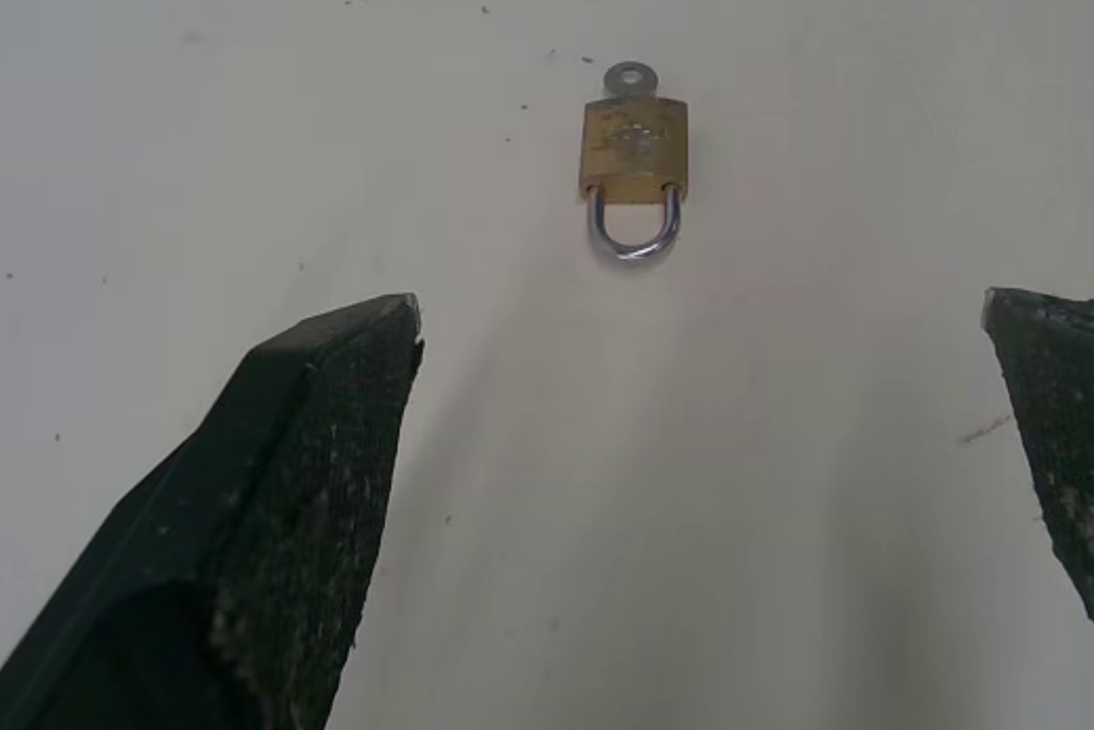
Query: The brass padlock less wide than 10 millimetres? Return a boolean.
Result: False
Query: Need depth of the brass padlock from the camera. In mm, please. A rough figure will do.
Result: 169
